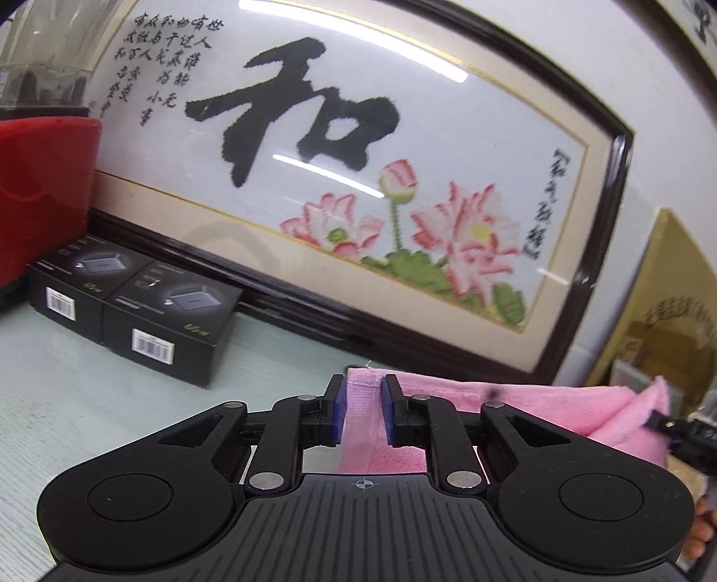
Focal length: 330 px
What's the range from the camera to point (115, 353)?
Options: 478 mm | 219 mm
219 mm
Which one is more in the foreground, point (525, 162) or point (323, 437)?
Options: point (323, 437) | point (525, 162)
point (323, 437)
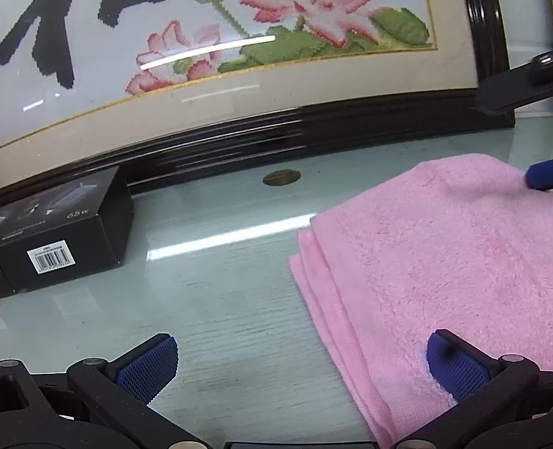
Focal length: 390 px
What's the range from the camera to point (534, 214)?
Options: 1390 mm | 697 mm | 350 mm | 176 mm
176 mm
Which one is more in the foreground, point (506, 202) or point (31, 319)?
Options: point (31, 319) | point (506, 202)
point (506, 202)
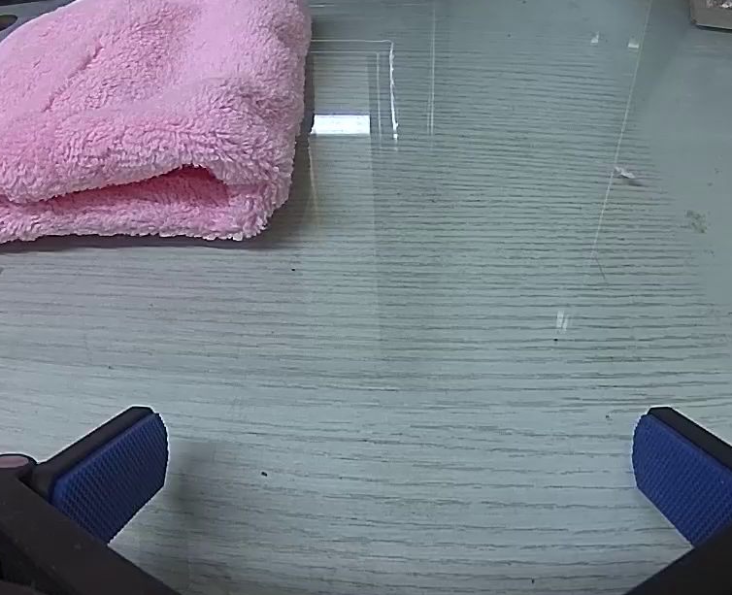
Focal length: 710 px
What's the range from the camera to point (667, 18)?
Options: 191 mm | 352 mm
352 mm
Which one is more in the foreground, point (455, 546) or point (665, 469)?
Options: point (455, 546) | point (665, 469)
point (665, 469)
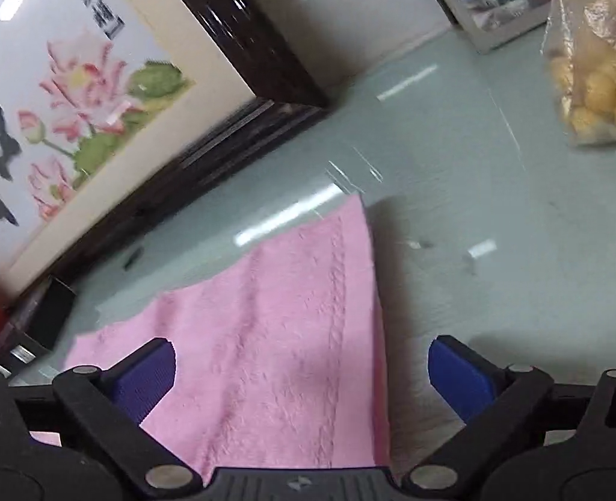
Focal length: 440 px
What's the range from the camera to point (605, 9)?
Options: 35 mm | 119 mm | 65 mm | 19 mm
119 mm
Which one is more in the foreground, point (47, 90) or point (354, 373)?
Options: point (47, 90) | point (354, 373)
point (354, 373)
